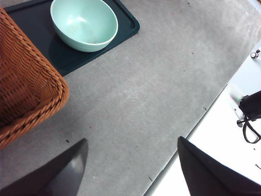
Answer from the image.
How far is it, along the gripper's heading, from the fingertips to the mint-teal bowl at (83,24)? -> Approx. 12.5 in
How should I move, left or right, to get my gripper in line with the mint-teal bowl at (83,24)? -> Left
